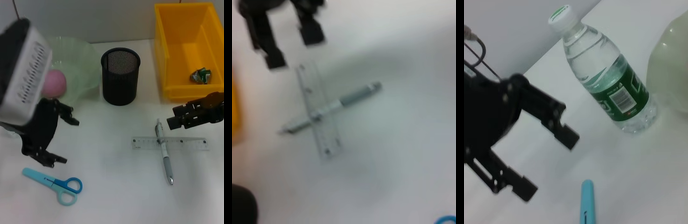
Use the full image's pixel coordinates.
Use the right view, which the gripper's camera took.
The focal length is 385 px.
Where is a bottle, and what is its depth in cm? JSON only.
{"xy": [607, 80], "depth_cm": 44.0}
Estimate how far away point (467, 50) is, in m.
0.83
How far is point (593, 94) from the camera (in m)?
0.46
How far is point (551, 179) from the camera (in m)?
0.53
